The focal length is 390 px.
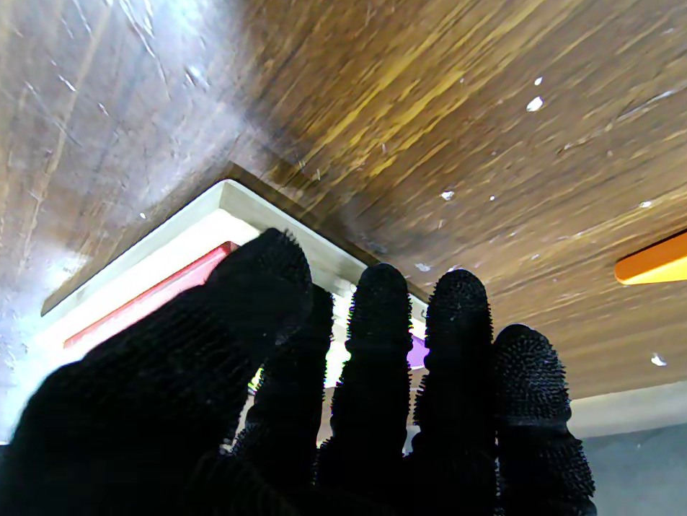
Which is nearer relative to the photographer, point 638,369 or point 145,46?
point 145,46

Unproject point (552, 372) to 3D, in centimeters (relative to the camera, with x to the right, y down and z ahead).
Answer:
(5.4, 2.9, 9.8)

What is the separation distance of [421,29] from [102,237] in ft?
0.411

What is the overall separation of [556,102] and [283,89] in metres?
0.060

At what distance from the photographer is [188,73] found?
85 mm

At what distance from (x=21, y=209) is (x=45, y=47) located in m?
0.070

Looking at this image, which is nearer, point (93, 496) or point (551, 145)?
point (93, 496)

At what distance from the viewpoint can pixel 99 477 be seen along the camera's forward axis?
50 millimetres

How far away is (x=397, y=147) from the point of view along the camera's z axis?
10.0 centimetres

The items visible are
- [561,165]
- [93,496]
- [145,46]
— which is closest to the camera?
[93,496]

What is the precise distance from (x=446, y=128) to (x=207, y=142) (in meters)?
0.059

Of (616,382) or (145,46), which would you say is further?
(616,382)

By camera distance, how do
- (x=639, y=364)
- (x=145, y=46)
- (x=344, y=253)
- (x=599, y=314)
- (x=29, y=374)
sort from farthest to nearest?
(x=29, y=374) → (x=639, y=364) → (x=599, y=314) → (x=344, y=253) → (x=145, y=46)

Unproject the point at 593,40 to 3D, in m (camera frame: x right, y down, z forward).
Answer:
(0.048, -0.041, 0.075)

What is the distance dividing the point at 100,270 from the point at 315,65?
129 millimetres

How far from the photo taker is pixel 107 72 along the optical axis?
0.284 ft

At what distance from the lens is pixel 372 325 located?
0.382 feet

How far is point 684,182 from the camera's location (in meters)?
0.105

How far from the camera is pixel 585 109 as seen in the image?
88 mm

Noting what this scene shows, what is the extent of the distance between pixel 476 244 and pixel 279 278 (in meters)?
0.084

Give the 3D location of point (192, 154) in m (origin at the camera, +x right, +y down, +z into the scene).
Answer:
(-0.039, -0.027, 0.106)

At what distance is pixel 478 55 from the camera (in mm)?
79

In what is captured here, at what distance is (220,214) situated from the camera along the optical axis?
0.108 metres
